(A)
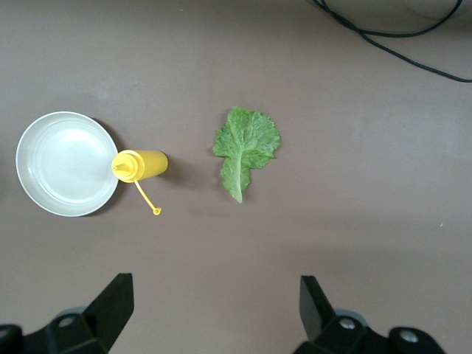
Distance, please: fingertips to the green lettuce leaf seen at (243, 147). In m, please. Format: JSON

{"value_m": 0.382}

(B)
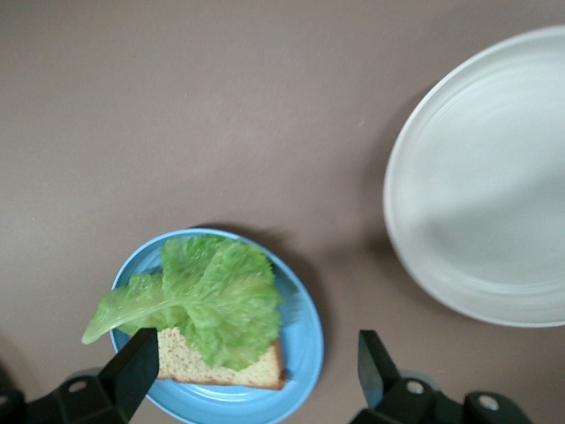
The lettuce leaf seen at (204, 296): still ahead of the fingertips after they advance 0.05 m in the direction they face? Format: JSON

{"value": true}

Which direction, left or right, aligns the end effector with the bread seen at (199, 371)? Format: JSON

{"value": "left"}

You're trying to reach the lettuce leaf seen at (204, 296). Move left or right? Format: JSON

{"value": "left"}

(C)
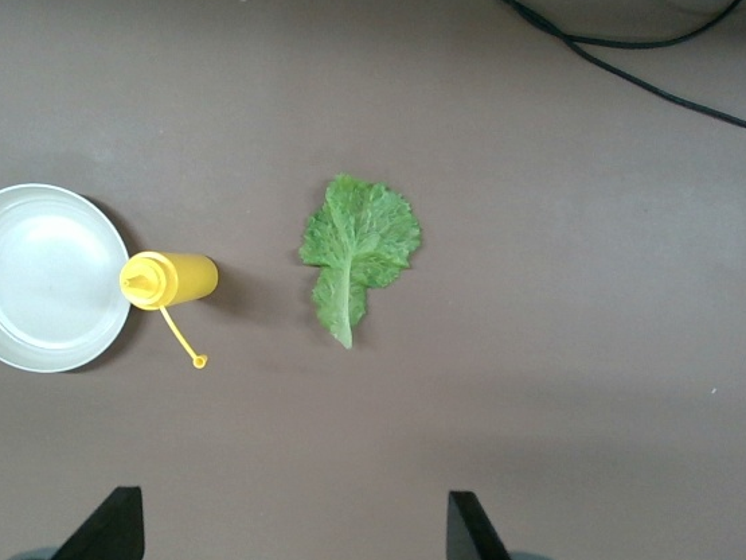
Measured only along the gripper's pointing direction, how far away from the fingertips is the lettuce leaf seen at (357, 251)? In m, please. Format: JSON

{"value_m": 0.379}

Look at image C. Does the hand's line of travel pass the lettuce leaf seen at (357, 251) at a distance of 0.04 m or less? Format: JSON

{"value": false}

